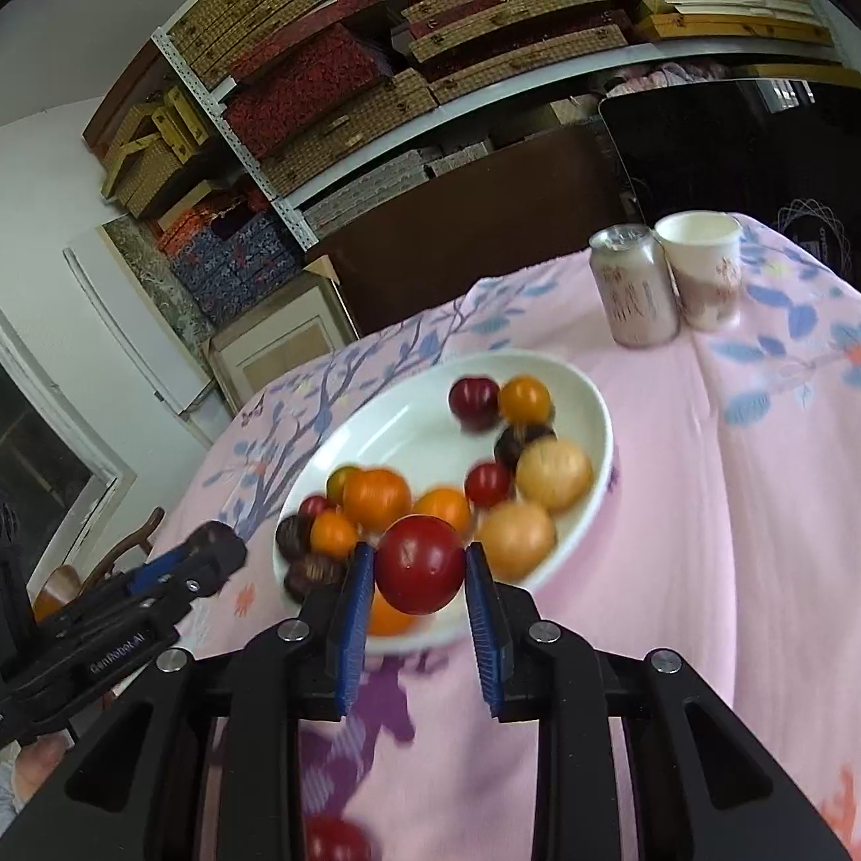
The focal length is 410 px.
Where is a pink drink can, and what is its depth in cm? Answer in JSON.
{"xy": [634, 285], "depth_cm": 26.0}
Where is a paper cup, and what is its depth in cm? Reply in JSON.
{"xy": [703, 269], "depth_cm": 22.3}
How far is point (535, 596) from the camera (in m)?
0.21
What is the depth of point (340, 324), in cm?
117.4
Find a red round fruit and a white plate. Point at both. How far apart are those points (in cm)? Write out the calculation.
Red round fruit: pixel (420, 563), depth ~ 11.9 cm
White plate: pixel (418, 418), depth ~ 36.6 cm
Gap across the image ~ 6.4 cm
Depth gap = 36.6 - 11.9 = 24.7 cm
Straight-line distance = sqrt(gap across the image**2 + depth gap**2) = sqrt(6.4**2 + 24.7**2) = 25.5 cm
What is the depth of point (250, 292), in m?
1.33
